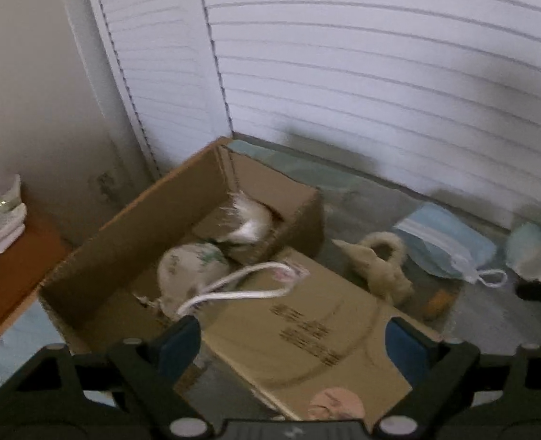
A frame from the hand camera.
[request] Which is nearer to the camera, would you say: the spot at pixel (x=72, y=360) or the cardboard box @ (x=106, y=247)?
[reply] The spot at pixel (x=72, y=360)
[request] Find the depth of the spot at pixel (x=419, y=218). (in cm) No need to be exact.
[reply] 29 centimetres
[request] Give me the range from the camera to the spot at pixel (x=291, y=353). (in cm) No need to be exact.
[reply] 20 centimetres
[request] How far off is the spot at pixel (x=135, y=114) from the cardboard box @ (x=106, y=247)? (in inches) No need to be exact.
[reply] 26 inches
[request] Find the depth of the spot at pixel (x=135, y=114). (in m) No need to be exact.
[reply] 0.84 metres
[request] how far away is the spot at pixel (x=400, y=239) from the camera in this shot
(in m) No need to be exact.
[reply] 0.28 metres
